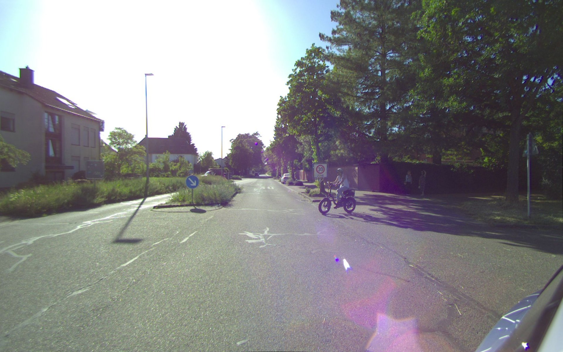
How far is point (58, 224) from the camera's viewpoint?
8.57 metres

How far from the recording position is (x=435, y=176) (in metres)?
22.1

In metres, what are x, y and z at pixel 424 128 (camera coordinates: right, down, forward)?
(8.71, -2.54, 17.24)

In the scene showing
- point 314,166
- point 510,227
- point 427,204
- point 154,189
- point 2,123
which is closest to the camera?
point 510,227

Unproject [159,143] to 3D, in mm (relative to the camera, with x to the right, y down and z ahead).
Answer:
(-32143, -7655, 79107)

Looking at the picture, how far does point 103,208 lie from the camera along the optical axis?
12583 millimetres

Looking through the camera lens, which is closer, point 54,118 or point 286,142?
point 54,118

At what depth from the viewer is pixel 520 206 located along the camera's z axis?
1133 centimetres

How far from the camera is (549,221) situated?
8736 millimetres

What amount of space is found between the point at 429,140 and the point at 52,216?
18.5 metres

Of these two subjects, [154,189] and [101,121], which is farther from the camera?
[101,121]

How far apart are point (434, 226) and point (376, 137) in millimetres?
10719

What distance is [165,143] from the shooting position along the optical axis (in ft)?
260

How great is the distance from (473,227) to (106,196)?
53.2 ft

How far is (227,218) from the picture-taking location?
9.27 metres

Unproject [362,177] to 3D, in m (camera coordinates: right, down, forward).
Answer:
(6.49, 0.36, 22.19)

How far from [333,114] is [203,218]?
13.2 m

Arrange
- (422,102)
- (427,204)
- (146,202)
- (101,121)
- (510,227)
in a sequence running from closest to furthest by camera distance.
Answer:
(510,227) < (422,102) < (427,204) < (146,202) < (101,121)

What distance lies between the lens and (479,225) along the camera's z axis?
866 centimetres

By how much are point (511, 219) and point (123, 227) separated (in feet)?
37.7

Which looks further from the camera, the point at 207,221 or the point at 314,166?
the point at 314,166

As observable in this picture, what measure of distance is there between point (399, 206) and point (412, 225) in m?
4.57

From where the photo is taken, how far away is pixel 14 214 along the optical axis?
410 inches
